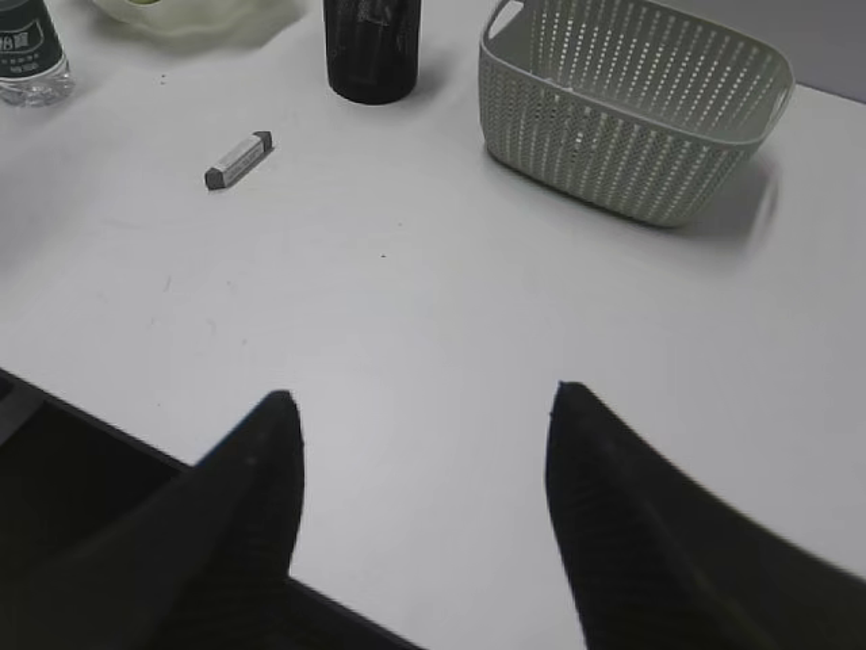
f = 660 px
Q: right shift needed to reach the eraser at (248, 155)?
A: No.
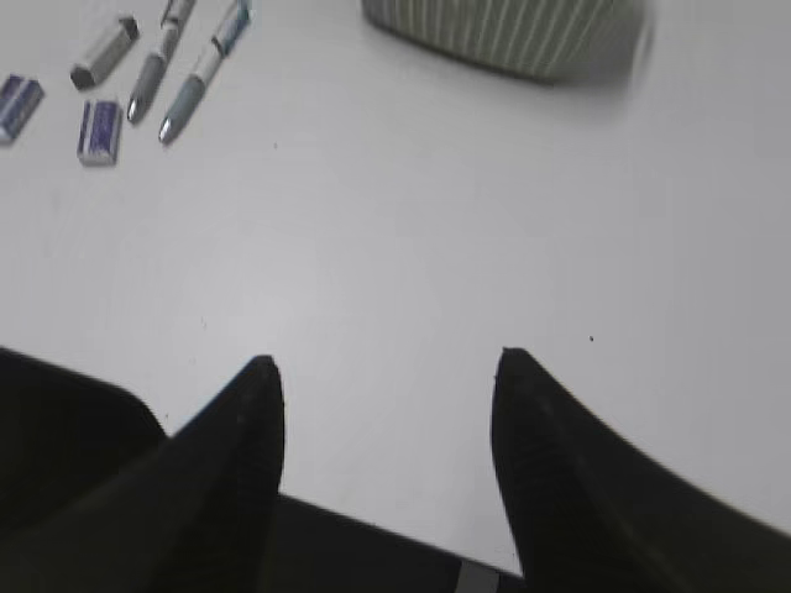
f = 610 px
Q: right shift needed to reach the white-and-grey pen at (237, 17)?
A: No.
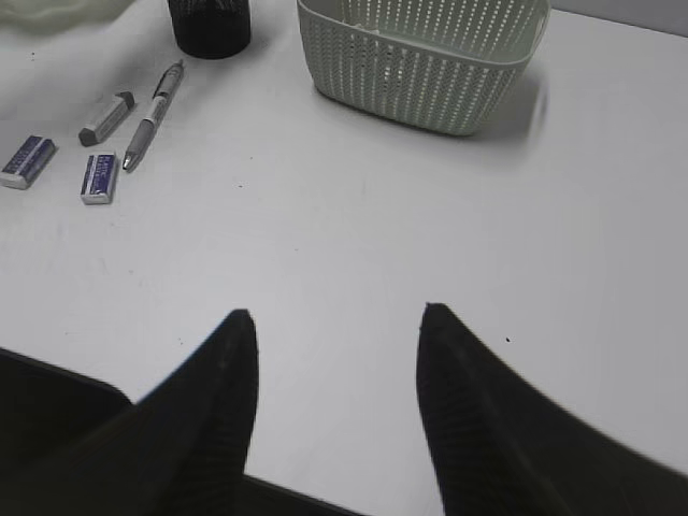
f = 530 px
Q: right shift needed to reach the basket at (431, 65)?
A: Yes.
